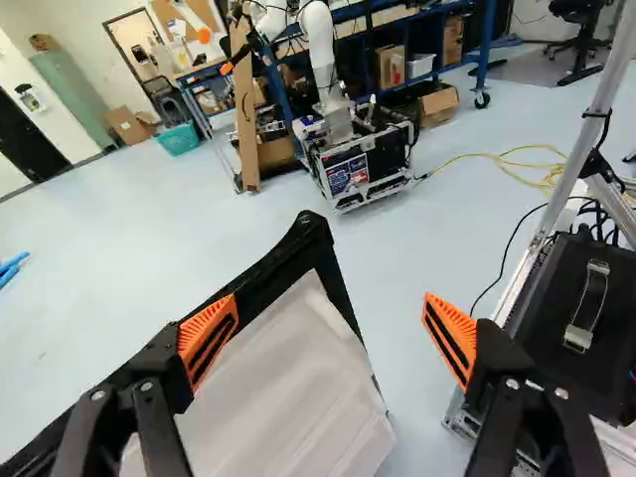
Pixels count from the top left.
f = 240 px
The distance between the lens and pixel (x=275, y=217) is 1.761m.
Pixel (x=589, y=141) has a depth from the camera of 0.298m.
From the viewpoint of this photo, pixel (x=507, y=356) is 0.116m away.
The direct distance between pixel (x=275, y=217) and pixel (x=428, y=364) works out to 1.348m.
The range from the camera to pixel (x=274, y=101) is 2.325m.
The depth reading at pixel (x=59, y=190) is 4.085m.
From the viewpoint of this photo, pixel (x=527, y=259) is 0.419m away.
